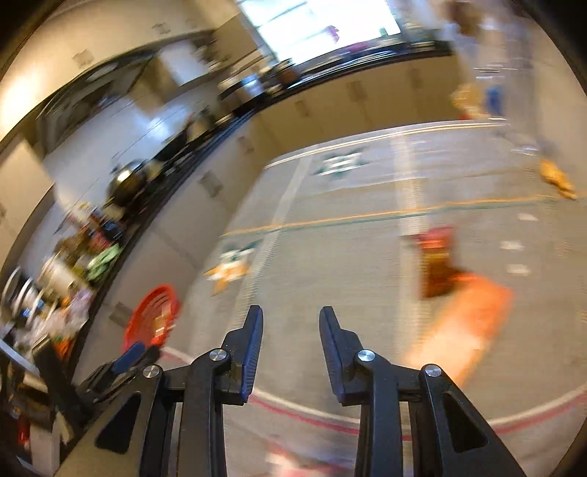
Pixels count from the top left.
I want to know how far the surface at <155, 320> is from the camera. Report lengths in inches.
18.0 inches
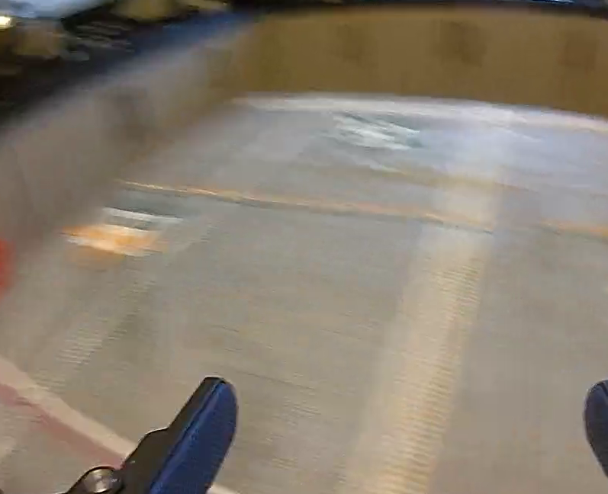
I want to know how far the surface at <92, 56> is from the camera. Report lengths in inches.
41.7 inches
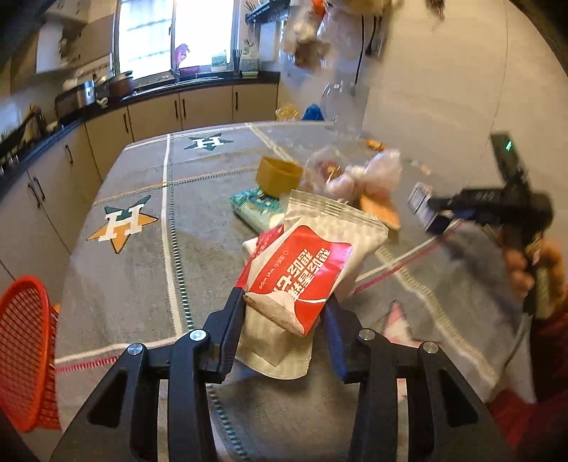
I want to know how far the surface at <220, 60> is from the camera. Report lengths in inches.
55.6 inches
